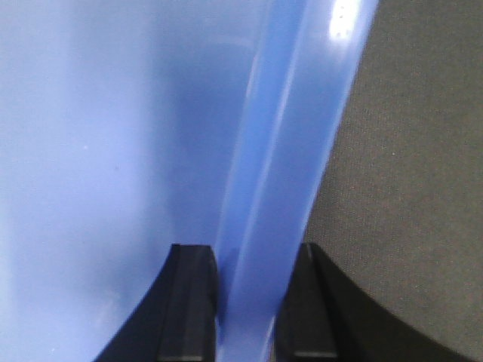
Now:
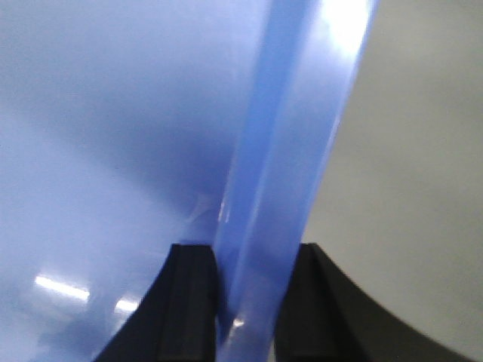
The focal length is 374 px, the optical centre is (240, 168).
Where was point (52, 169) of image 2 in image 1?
[55, 170]
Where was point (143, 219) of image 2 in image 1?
[145, 221]
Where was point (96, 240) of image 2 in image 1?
[98, 242]
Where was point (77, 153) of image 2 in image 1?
[79, 155]
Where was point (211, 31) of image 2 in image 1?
[212, 33]
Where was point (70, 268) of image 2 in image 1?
[73, 269]
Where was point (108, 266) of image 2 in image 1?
[110, 267]
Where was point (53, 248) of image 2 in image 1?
[55, 249]
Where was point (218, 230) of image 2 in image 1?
[219, 231]
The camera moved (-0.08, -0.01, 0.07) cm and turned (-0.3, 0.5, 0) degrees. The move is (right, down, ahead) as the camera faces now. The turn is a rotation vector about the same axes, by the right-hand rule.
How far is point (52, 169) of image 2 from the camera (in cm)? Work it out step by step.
In image 1: (55, 170)
Lens distortion: small
With the camera's turn undone = (55, 170) rotated by (0.3, -0.5, 0) degrees = (51, 168)
Shift in x = 51 − 52 = -1 px, too small to triangulate
Depth ≈ 13.2 cm
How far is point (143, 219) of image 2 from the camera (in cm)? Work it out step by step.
In image 1: (145, 221)
Lens distortion: small
With the camera's turn undone = (145, 221) rotated by (0.3, -0.5, 0) degrees = (142, 219)
Shift in x = 142 − 143 = -1 px, too small to triangulate
Depth ≈ 14.0 cm
